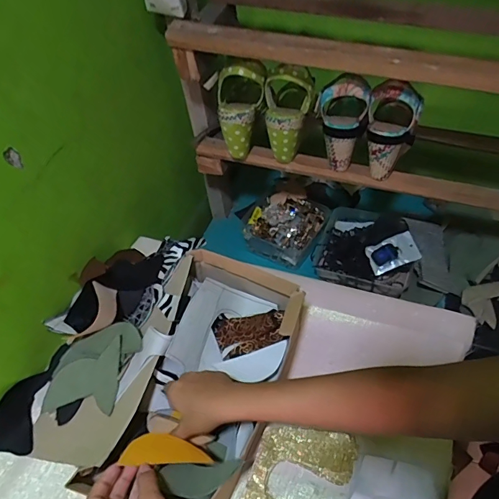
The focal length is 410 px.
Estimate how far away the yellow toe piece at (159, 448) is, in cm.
46.2
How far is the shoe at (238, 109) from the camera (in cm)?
69.1
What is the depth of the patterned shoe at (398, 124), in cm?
66.2
